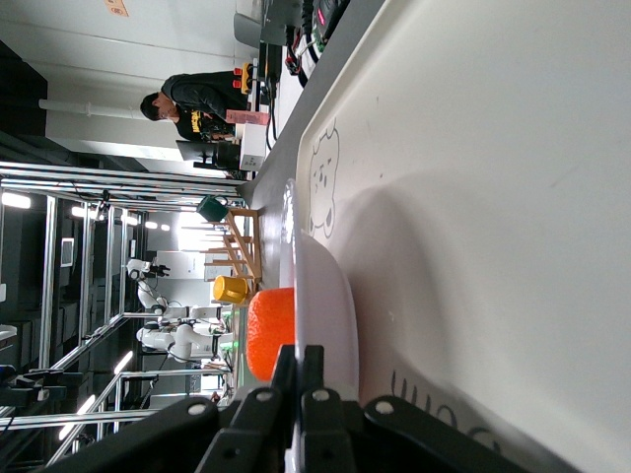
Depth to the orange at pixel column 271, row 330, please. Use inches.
8.7 inches.
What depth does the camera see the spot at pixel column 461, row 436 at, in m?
0.098 metres.
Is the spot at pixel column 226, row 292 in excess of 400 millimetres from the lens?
Yes.
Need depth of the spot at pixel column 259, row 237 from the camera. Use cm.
104.1 centimetres.
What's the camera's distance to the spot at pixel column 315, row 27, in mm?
413 millimetres.
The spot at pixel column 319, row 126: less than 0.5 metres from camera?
Yes.
